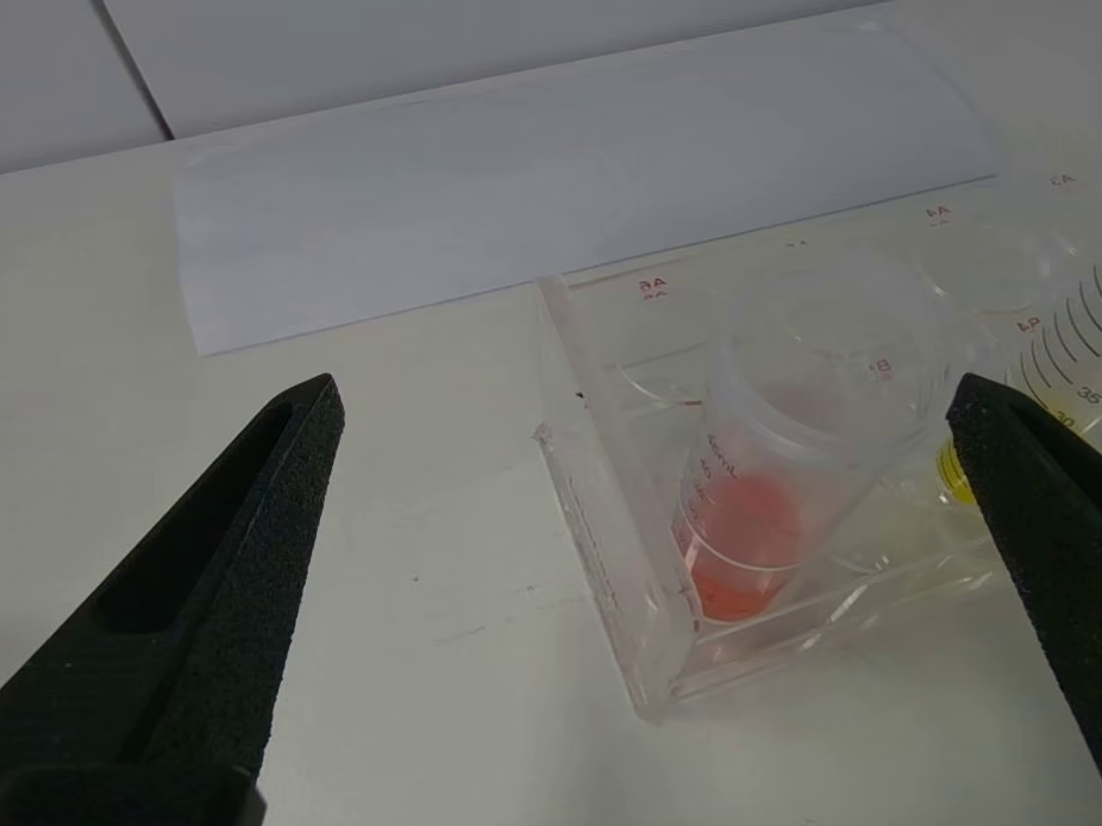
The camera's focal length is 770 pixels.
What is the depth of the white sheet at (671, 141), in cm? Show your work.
True span ~ 30.8 cm
Opposite edges: (178, 253), (944, 80)
Span in pixels = sqrt((944 - 178)**2 + (253 - 80)**2) = 785 px
Distance from the camera = focal length * true span / span in pixels = 770 * 30.8 / 785 = 30.2 cm
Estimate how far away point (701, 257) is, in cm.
26.9
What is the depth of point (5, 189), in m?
0.283
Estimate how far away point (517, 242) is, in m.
0.270
